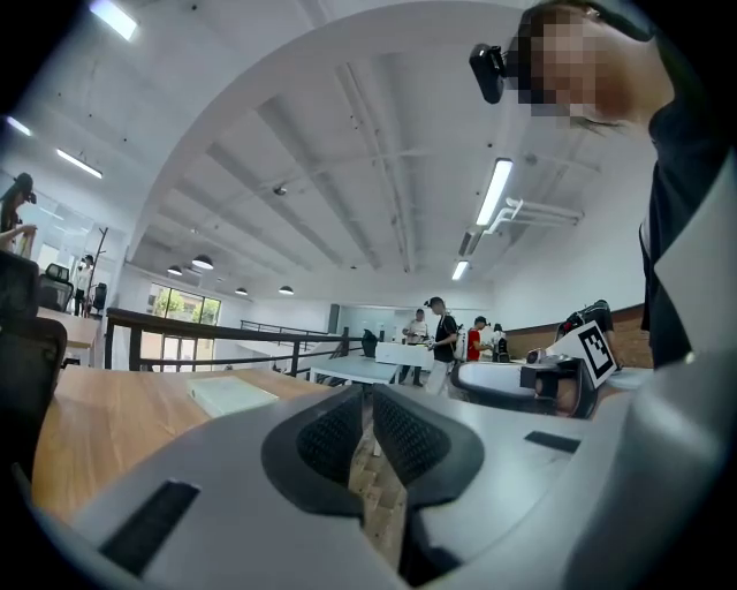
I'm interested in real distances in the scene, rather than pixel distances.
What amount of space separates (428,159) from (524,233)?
2567 mm

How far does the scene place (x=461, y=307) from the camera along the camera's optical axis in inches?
224.27

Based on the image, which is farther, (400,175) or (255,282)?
(255,282)

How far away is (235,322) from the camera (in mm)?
6770

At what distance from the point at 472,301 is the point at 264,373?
6.363 meters

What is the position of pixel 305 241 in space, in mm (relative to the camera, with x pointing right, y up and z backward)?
(-1999, 1855, -5357)

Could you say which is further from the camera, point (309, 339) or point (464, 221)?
point (464, 221)

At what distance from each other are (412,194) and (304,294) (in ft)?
19.175

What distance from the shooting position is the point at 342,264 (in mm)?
6994

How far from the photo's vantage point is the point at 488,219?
223.1cm

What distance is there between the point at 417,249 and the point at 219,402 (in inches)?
204.20

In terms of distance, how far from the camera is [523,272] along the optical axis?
3.664 metres

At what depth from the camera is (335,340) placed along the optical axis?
2711 mm

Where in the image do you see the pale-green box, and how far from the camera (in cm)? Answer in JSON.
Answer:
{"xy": [229, 395], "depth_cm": 50.4}

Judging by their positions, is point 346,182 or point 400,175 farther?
point 346,182

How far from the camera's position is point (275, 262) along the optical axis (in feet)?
22.149

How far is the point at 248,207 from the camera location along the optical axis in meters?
3.679

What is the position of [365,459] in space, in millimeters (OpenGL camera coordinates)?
(-15, -1461, -1256)
